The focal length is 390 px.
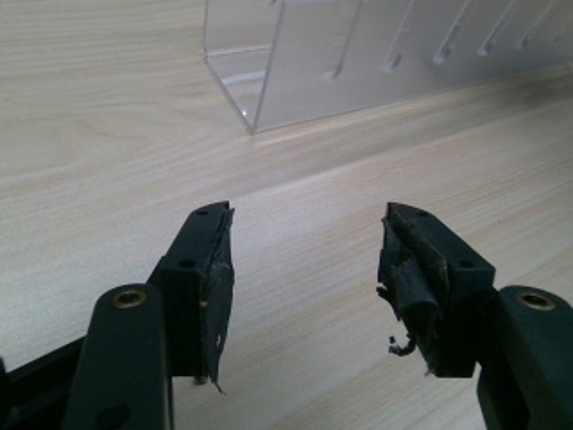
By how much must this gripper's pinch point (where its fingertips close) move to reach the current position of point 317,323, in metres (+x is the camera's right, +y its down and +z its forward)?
(0.005, 0.034, 0.036)

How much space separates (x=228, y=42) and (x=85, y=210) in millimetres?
131

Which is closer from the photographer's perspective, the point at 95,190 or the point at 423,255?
the point at 423,255

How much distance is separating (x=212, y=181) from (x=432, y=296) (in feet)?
0.394

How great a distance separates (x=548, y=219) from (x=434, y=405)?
13.3 centimetres

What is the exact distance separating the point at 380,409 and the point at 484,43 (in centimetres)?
21.3

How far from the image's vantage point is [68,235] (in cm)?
14.6

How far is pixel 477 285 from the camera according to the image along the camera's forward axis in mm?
73

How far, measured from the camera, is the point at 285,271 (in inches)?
6.24

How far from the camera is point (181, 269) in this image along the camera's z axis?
0.073 m

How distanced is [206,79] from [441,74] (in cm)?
14.0

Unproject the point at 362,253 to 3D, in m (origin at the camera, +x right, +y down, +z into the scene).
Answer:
(0.033, 0.017, 0.173)

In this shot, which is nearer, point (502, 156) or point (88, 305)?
point (88, 305)

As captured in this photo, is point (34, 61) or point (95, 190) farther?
point (34, 61)

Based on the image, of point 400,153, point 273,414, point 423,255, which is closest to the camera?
point 423,255

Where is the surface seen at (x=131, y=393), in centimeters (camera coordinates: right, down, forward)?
(-2.0, 2.3, 4.9)

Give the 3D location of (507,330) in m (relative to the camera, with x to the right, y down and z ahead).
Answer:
(0.036, 0.019, 0.065)

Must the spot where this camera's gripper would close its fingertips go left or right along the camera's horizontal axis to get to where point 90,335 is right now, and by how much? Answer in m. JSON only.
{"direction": "left", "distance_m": 0.037}

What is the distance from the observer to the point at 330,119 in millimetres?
218

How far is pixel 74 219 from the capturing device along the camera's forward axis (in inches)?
5.90

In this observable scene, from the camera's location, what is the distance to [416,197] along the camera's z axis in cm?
20.0

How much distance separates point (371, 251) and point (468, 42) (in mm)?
139

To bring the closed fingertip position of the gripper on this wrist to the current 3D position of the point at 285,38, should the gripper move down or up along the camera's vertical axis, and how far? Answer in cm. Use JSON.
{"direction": "up", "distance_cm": 7.6}

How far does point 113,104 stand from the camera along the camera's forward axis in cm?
18.8

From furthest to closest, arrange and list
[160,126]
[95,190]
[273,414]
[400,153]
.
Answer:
[400,153], [160,126], [95,190], [273,414]

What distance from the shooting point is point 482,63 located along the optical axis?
0.252m

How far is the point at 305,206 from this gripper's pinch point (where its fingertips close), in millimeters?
67
